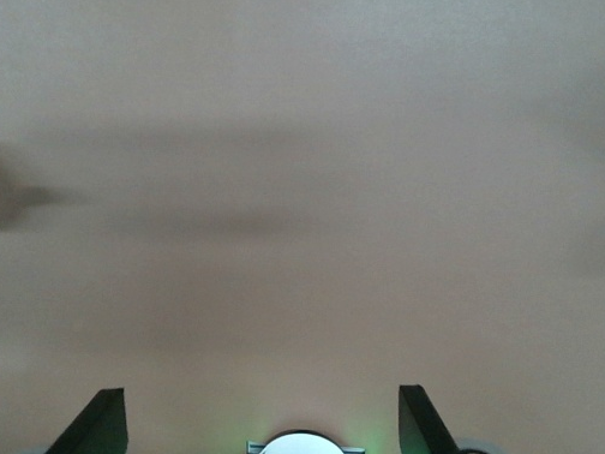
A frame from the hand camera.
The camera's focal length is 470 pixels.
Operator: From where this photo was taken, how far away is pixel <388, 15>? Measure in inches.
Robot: 20.5 inches.
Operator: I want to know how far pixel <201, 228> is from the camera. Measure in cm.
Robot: That's 61.7 centimeters.
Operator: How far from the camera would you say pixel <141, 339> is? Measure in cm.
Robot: Estimated at 68.0 centimeters.
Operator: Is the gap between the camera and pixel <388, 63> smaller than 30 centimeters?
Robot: No.
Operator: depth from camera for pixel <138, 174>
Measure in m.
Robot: Roughly 0.597 meters from the viewpoint.
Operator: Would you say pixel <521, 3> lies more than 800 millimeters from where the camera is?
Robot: No.
